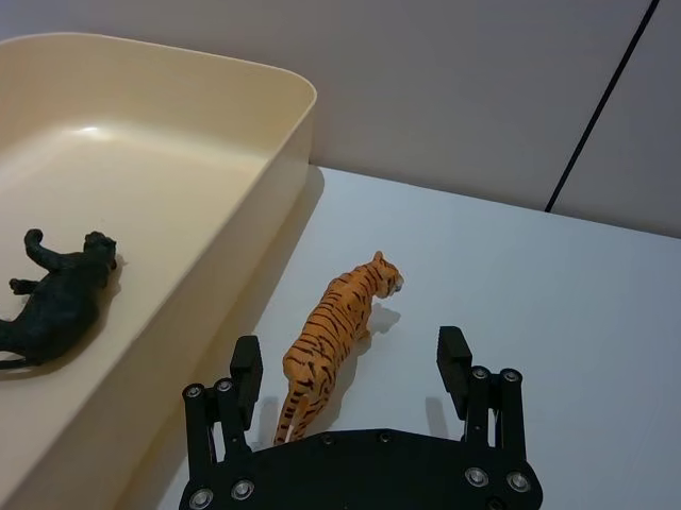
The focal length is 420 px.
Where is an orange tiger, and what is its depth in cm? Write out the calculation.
Position in the image: (338, 319)
Edge pixels: (301, 330), (345, 358)
Apparent size = sqrt((345 - 301)**2 + (358 - 330)**2) = 52 px
Real size ~ 2.5 cm
Distance = focal length * real size / apparent size = 420 * 2.5 / 52 = 20.2 cm
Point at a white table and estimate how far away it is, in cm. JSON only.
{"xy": [552, 296], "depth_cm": 29.2}
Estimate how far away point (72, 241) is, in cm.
28.2
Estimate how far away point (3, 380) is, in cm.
21.4
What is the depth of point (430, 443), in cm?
11.2
